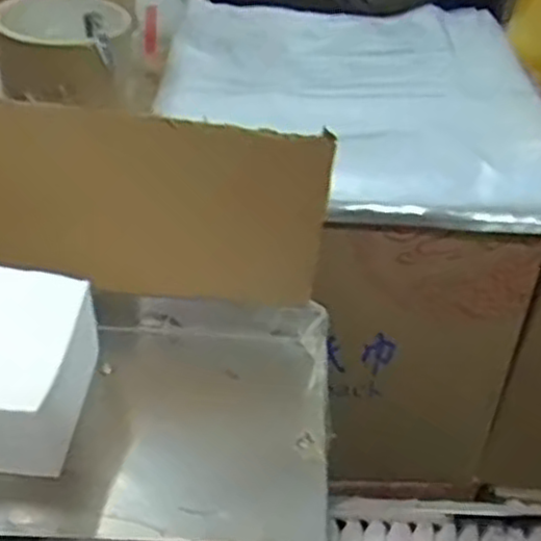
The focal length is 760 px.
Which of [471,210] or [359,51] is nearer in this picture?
[471,210]

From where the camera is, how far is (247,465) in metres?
0.459

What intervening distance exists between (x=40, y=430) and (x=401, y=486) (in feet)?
1.721

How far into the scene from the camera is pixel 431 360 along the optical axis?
2.370 feet

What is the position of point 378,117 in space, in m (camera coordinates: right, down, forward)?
(0.091, -0.127, 0.660)

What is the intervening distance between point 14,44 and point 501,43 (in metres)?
0.473

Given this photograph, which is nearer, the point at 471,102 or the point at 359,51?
the point at 471,102

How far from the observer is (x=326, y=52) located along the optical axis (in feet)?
2.597

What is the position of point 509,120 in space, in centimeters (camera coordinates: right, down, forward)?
(19.6, -12.2, 63.8)

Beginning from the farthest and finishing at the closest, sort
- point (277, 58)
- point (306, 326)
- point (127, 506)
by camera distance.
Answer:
point (277, 58)
point (306, 326)
point (127, 506)

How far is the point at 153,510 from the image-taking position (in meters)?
0.423

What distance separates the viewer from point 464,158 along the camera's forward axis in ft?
1.988

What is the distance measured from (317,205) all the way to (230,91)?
24.2 centimetres

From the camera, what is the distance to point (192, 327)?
1.816ft

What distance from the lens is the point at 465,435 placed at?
2.568 feet

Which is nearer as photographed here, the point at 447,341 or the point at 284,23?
the point at 447,341

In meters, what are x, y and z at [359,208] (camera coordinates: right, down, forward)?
(0.070, -0.047, 0.600)

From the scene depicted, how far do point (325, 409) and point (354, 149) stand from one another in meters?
0.230

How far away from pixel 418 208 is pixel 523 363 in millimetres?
229

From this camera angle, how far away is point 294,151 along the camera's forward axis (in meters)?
0.471

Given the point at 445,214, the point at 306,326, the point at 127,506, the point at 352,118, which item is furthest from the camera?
the point at 352,118

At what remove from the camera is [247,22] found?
831 mm

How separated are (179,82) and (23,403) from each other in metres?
0.390
